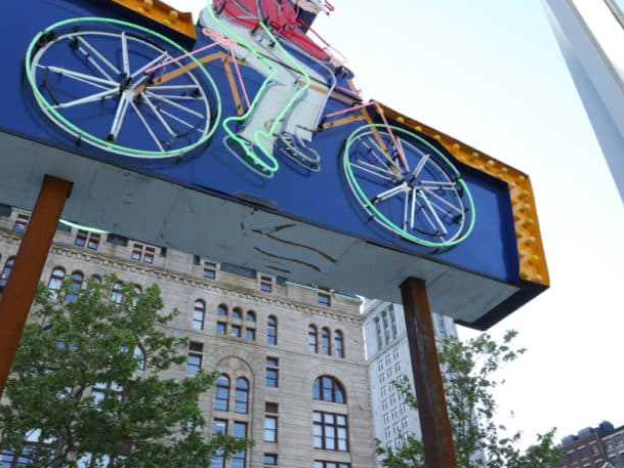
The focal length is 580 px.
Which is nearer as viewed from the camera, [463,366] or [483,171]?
[483,171]

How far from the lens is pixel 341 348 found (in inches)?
1707

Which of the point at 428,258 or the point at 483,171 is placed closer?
the point at 428,258

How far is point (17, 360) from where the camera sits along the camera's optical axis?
61.4 feet

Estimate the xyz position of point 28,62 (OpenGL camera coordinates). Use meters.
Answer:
(-3.13, 1.89, -6.39)

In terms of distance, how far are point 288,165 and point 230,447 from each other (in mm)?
14652

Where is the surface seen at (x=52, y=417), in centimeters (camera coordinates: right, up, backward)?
(-760, -536, -1755)

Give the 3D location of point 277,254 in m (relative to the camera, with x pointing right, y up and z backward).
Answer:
(-0.45, -0.26, -7.68)

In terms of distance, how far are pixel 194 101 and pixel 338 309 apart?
3801 cm

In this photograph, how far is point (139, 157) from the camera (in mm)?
6585

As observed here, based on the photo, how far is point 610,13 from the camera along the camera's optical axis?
5685mm

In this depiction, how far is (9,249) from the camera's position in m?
36.0

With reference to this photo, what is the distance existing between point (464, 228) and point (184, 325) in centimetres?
3221

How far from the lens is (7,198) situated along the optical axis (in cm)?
684

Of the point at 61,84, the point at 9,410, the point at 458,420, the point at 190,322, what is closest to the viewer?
the point at 61,84

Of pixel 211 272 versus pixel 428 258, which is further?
pixel 211 272

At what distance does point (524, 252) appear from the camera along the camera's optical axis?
9016mm

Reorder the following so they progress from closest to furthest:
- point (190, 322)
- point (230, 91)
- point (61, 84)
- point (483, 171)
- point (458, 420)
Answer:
point (61, 84)
point (230, 91)
point (483, 171)
point (458, 420)
point (190, 322)

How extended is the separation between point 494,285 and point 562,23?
455cm

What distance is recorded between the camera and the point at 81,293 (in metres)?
21.7

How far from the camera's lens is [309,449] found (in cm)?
3729

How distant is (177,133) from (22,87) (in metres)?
1.73

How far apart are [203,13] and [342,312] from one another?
37430mm
